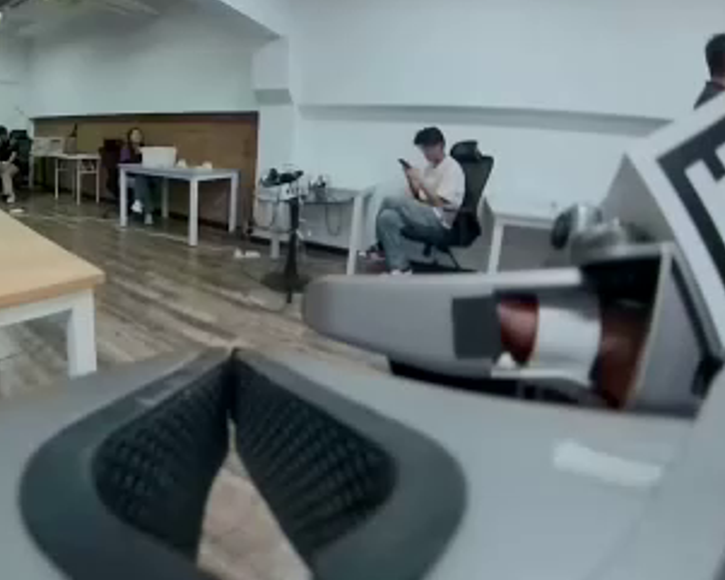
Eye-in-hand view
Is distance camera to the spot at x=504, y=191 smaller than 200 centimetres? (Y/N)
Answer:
N
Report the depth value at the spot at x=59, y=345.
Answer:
Depth: 143 centimetres.
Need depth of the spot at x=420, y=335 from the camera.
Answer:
It's roughly 13 centimetres from the lens.
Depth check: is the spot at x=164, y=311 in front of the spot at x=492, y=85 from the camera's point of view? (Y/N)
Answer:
Y
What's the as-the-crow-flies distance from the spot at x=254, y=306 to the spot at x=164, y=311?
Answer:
Around 57 centimetres.
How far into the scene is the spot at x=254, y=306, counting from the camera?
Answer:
Its depth is about 232 centimetres.
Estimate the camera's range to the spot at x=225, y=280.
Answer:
Approximately 262 centimetres.
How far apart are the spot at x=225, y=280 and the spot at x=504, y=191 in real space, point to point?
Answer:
Around 247 centimetres.
